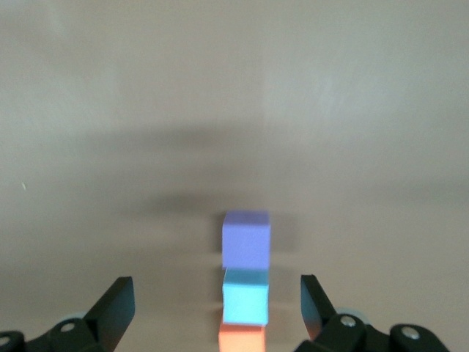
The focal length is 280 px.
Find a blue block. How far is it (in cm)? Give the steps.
Pixel: (245, 286)
Edge pixels: (223, 296), (267, 297)
Size in the image = sqrt((267 - 223)^2 + (297 - 296)^2) = 44 px
Actual size: about 6.0 cm
Depth = focal length * actual size / size in the image = 280 * 6.0 / 44 = 38.2 cm
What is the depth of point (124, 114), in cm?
40.3
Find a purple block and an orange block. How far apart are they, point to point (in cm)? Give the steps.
Purple block: at (246, 227), depth: about 36.7 cm
Orange block: at (235, 337), depth: about 39.7 cm
Offset in the image plane: about 16.2 cm
Depth offset = 39.7 - 36.7 = 3.0 cm
Straight-line distance = sqrt(offset in the image plane^2 + depth offset^2) = sqrt(16.2^2 + 3.0^2) = 16.5 cm
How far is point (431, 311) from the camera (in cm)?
42.6
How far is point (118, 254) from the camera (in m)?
0.453
